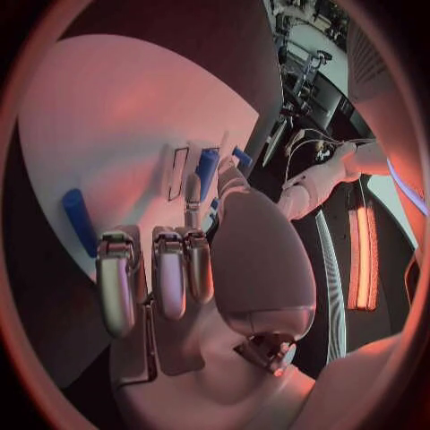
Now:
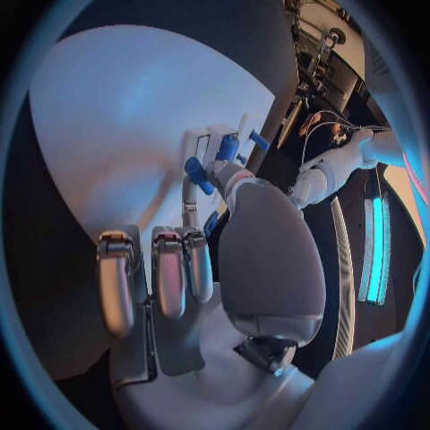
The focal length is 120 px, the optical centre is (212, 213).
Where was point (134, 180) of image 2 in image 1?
[113, 187]
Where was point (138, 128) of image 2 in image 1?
[119, 136]
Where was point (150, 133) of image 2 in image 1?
[131, 143]
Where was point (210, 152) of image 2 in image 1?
[190, 165]
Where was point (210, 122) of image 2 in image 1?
[190, 136]
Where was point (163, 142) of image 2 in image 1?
[143, 152]
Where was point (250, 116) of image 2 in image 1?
[233, 132]
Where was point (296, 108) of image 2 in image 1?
[281, 128]
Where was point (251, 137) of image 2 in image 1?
[234, 153]
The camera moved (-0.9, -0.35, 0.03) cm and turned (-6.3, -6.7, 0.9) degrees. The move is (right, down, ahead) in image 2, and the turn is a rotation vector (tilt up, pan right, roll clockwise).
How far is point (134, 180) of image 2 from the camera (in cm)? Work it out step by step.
In image 1: (113, 187)
Lens distortion: too large to triangulate
Estimated depth ≈ 8.7 cm
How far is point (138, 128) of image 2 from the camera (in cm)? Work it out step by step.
In image 1: (119, 136)
Lens distortion: too large to triangulate
Estimated depth ≈ 6.7 cm
